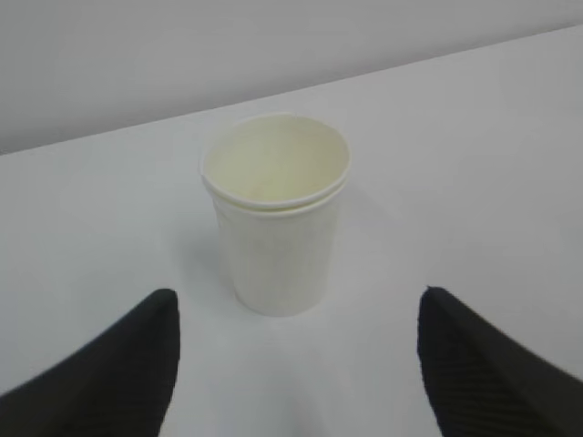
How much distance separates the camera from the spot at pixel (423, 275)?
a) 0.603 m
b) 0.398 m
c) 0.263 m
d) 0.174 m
c) 0.263 m
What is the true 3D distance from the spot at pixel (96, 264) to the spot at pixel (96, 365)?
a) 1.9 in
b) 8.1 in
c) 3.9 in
b) 8.1 in
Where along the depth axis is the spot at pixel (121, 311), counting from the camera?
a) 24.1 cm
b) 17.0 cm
a) 24.1 cm
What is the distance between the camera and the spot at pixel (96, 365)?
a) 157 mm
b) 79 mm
b) 79 mm
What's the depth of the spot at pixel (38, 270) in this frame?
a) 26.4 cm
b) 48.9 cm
a) 26.4 cm
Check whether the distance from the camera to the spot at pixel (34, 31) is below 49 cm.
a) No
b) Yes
b) Yes
